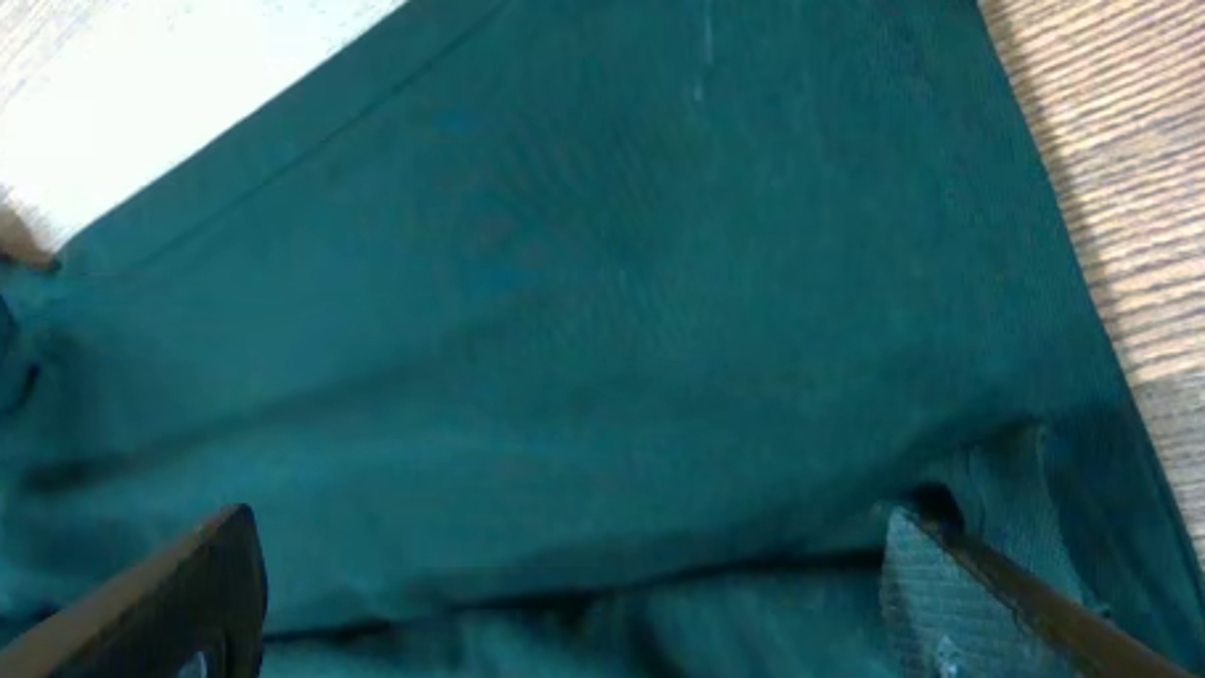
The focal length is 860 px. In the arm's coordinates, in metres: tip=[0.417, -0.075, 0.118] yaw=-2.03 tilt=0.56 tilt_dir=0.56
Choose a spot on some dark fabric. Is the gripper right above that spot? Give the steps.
Dark fabric: at (605, 290)
Spot straight below the gripper: (848, 314)
Gap right in the picture ≈ -0.068 m
Gap up in the picture ≈ -0.001 m
Picture right, in the arm's axes = (cos(yaw), sin(yaw)) = (cos(-2.03), sin(-2.03)) = (-0.443, -0.896)
Picture up, in the arm's axes = (-sin(yaw), cos(yaw)) = (0.896, -0.443)
Move = gap right × picture right + gap up × picture up = -0.068 × (-0.443, -0.896) + (-0.001) × (0.896, -0.443) = (0.029, 0.061) m
Goal = tip + move = (0.417, -0.075) + (0.029, 0.061) = (0.446, -0.014) m
Length of the move = √(0.029² + 0.061²) = 0.068 m
Lined up (within 0.02 m)? 0.068 ≥ 0.02, so no
